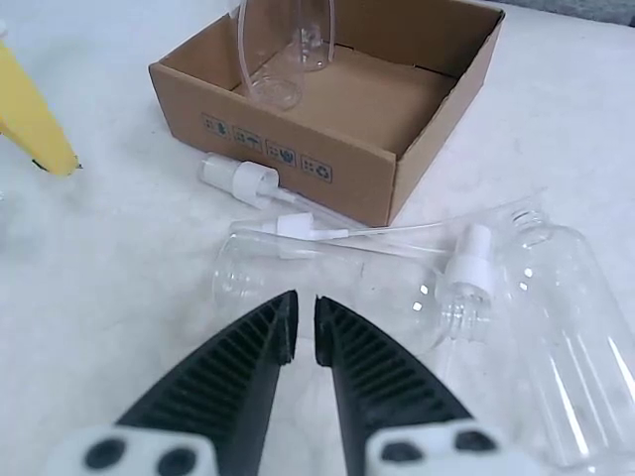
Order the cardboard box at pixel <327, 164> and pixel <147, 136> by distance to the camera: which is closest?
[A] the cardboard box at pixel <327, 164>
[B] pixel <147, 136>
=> [A]
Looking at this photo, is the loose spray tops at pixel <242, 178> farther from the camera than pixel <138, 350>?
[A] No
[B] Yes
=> [B]
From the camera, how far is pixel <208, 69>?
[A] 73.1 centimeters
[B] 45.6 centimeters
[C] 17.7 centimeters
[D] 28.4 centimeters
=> [D]
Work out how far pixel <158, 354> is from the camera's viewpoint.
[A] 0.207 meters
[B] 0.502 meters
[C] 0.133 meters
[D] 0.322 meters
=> [A]
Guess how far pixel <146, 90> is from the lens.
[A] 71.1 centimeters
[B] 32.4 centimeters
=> [B]
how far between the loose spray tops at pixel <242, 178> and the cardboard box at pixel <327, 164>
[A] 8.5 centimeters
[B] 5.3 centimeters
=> [B]
